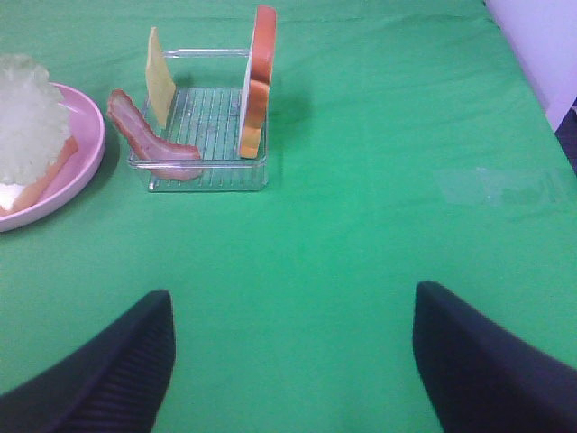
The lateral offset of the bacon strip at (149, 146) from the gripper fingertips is 13.1 centimeters left.
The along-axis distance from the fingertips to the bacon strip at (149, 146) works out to 33.8 centimeters.
